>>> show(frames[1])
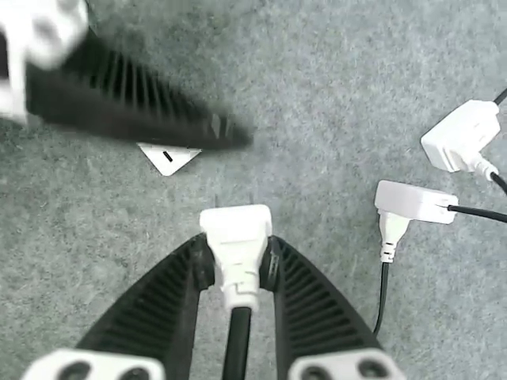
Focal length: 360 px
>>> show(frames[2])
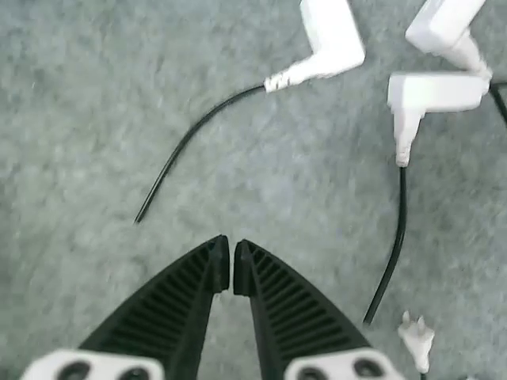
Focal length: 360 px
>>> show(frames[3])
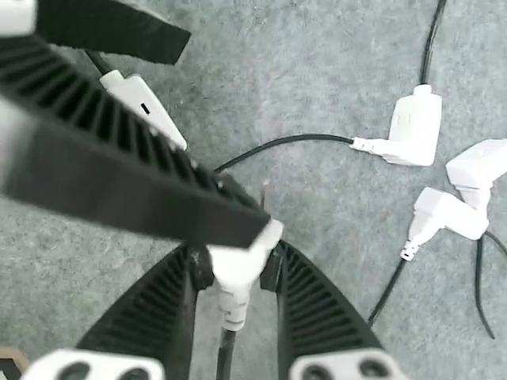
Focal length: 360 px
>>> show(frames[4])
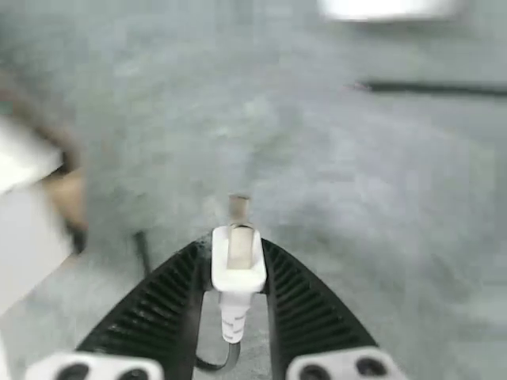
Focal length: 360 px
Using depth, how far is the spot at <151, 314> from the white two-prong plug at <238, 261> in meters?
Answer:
0.033
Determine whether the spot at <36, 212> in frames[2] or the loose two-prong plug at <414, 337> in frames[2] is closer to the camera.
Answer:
spot at <36, 212> in frames[2]
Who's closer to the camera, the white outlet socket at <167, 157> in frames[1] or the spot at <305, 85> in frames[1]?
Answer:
white outlet socket at <167, 157> in frames[1]
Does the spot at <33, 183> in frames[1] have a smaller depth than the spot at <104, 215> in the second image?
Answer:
yes
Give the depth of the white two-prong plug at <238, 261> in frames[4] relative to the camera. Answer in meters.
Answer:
0.113
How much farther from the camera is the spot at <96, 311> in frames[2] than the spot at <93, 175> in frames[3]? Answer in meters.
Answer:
0.197
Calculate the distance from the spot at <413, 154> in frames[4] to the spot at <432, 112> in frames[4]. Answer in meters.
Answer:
0.017
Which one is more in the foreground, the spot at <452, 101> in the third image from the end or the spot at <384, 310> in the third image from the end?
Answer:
spot at <452, 101> in the third image from the end
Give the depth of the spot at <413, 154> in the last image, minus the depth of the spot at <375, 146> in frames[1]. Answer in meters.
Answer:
-0.123
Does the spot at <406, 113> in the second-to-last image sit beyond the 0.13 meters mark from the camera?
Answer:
yes
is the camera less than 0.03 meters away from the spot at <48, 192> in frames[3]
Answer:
no
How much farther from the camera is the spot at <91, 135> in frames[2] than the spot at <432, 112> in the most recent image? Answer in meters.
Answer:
0.102
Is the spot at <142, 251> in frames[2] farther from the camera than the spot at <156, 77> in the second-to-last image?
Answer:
yes
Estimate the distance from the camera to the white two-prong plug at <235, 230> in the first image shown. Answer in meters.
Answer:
0.126
